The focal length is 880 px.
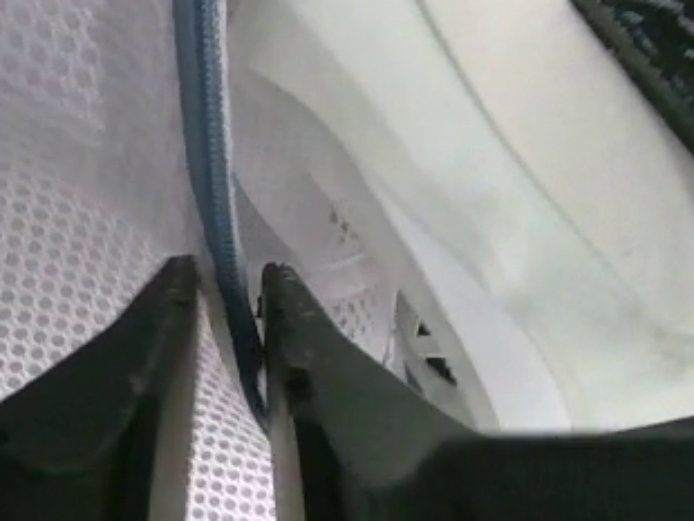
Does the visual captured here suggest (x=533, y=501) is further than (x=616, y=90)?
No

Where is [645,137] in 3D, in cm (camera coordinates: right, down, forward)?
(5.4, -2.3, 16.6)

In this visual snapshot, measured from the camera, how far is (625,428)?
0.177 metres

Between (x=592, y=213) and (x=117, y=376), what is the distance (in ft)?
0.332

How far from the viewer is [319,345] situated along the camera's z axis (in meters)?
0.107

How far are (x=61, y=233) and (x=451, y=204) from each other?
7.2cm

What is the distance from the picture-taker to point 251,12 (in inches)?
5.62

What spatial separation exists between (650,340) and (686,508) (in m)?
0.143

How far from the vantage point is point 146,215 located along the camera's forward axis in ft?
0.518

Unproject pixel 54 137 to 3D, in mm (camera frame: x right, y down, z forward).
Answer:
(-54, -23, 155)

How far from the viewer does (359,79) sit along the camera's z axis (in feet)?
0.474

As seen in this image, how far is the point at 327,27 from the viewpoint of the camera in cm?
14.1

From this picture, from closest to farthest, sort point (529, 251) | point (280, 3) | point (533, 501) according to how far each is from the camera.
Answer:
point (533, 501) < point (280, 3) < point (529, 251)

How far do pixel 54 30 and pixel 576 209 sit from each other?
0.099 m

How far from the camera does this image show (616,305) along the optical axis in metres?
0.169

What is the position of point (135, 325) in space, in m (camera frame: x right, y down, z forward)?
(-0.027, 0.008, 0.109)

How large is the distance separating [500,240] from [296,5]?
5.5 cm

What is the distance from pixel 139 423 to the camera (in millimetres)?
82

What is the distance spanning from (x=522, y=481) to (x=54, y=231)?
14.1 centimetres

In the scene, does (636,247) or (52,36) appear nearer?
(52,36)

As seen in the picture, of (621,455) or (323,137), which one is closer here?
(621,455)

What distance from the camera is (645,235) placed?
0.548 feet

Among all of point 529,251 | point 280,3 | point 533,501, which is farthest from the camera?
point 529,251
